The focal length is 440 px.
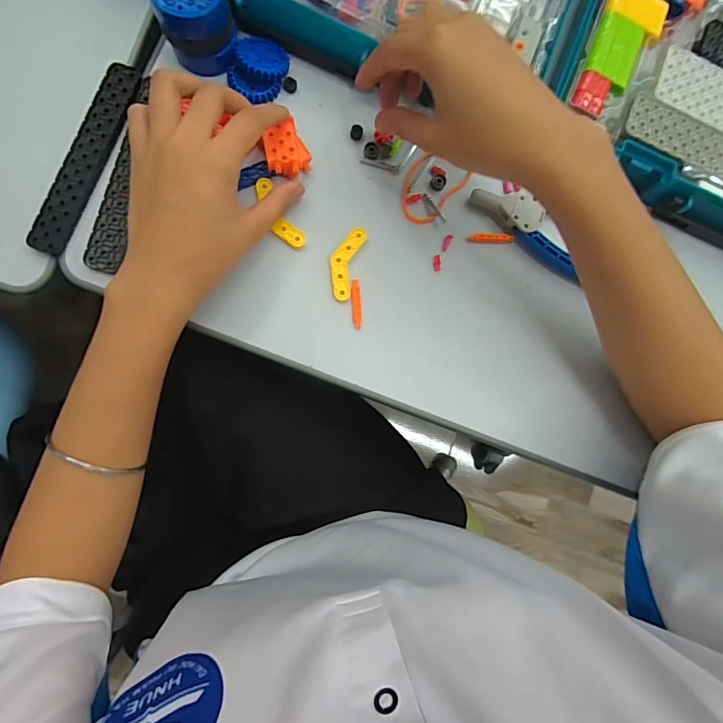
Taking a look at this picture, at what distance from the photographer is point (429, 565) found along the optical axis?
28.2 cm

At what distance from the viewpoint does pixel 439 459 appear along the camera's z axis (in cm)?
98.7

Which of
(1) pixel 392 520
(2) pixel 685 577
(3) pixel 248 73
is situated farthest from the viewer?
(1) pixel 392 520

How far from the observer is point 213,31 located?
1.015 ft

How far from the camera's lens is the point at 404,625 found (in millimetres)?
226

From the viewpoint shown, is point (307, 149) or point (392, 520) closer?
point (307, 149)

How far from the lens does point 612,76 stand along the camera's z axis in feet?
1.11

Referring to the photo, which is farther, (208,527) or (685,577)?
(208,527)

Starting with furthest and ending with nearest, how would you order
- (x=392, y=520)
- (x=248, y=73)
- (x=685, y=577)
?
1. (x=392, y=520)
2. (x=248, y=73)
3. (x=685, y=577)

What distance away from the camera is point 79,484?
28.0 centimetres

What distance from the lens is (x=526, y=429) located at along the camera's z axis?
1.162 ft

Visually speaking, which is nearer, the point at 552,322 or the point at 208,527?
the point at 552,322

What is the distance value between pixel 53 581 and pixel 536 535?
3.195ft

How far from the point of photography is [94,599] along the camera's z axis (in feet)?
0.97

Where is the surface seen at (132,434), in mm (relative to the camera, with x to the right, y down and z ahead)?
(-152, 48, 289)

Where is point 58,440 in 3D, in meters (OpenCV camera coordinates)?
(-0.194, 0.051, 0.280)

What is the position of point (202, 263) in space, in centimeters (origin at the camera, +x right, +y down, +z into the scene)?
(-9.7, -6.0, 26.7)

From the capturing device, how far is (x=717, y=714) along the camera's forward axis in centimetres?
17.0

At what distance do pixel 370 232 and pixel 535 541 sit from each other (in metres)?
0.92

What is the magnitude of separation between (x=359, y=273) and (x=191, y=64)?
0.21 meters

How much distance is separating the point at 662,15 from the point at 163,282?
434 mm

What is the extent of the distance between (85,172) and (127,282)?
0.12 metres

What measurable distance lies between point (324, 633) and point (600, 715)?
0.13 metres
